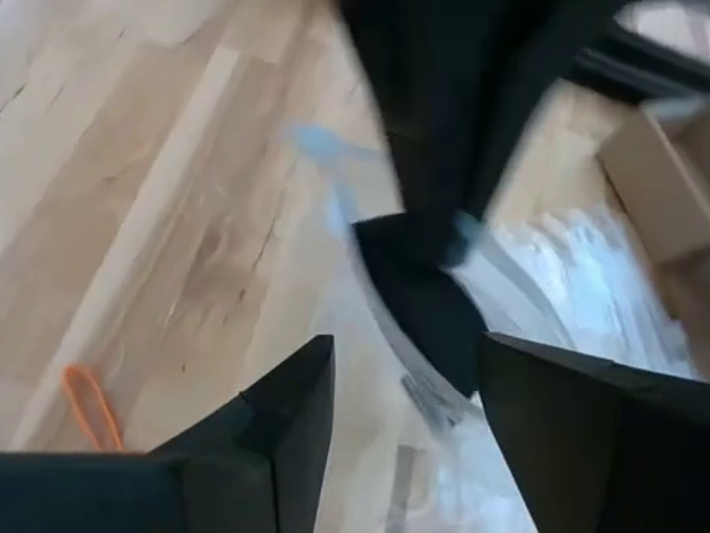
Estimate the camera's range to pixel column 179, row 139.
Approx. 29.7cm.
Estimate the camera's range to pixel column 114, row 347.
Approx. 23.9cm.
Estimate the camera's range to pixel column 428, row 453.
Approx. 25.0cm.
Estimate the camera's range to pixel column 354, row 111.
Approx. 34.0cm.
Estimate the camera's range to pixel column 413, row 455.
Approx. 24.8cm.
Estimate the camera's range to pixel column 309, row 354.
Approx. 9.1cm.
